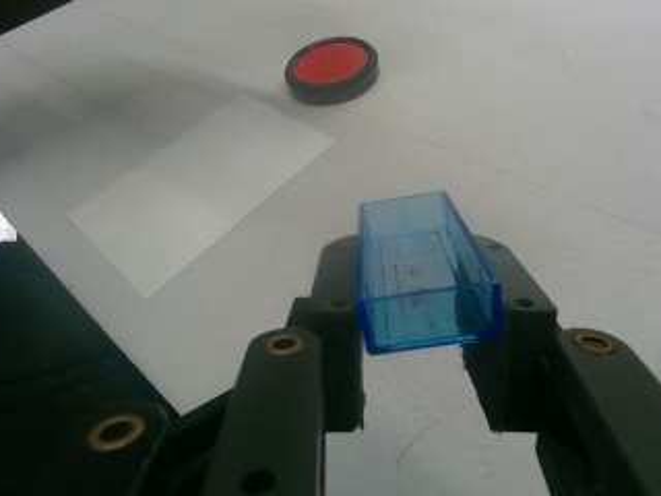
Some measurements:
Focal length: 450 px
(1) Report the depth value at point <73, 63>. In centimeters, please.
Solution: 44.2 cm
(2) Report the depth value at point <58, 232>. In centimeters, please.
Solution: 29.8 cm
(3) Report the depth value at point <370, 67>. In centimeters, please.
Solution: 31.2 cm
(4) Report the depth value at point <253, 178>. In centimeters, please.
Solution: 28.8 cm
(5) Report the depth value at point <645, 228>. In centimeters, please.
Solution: 20.3 cm
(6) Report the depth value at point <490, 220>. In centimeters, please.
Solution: 22.7 cm
